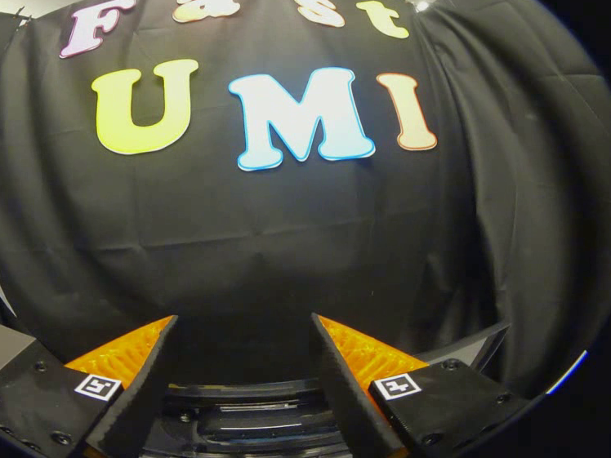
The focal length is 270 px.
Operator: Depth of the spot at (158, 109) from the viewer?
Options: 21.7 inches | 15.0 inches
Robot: 21.7 inches
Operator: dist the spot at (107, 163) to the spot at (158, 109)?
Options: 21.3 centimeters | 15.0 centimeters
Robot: 21.3 centimeters
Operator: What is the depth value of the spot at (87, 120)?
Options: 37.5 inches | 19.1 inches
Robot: 19.1 inches
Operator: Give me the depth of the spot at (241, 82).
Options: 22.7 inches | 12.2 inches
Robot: 22.7 inches
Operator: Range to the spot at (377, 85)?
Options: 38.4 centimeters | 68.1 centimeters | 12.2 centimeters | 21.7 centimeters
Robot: 68.1 centimeters
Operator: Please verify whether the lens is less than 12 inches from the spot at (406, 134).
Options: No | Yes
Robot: No
